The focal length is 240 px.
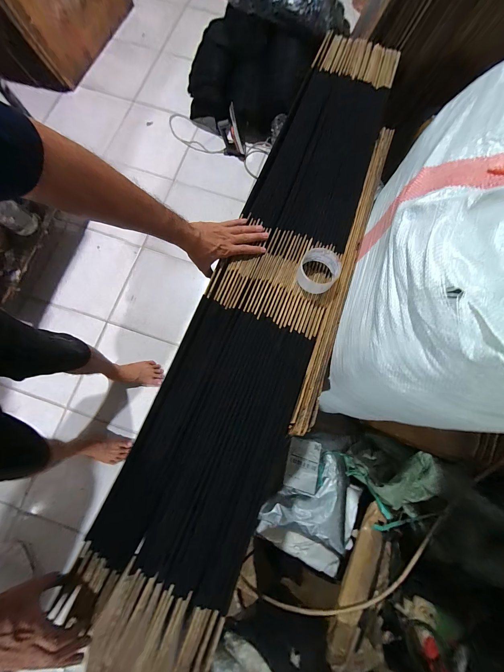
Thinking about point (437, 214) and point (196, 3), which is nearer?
point (437, 214)

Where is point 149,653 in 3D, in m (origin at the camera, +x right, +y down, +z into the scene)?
(-0.168, 0.520, 0.401)

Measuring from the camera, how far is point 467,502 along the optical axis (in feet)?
1.948

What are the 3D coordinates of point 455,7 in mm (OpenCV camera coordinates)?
(591, -953, 709)

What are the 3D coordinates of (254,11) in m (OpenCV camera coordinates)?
(0.011, -1.321, 0.996)

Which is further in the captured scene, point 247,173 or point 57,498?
point 247,173

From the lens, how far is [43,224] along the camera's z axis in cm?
100.6

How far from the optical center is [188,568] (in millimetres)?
428

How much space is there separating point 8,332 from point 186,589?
0.592m

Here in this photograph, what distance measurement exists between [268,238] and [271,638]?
0.917 m

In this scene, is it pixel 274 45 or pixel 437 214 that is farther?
pixel 274 45

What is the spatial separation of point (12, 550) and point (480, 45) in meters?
2.334

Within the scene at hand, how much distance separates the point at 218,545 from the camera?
0.443 m

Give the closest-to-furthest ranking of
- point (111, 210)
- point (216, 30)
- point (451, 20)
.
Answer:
point (111, 210), point (451, 20), point (216, 30)

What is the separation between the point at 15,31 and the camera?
1185 mm

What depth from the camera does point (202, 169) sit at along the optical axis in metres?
1.319

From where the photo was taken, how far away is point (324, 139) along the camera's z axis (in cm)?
62.8

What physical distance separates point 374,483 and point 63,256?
1.608 m

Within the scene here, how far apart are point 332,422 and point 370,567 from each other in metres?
0.396

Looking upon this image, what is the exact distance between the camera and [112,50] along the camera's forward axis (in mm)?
1492

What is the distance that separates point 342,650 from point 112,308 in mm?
1330

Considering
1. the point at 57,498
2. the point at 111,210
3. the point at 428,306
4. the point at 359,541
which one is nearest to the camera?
the point at 428,306

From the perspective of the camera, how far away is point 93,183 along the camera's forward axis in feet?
1.005
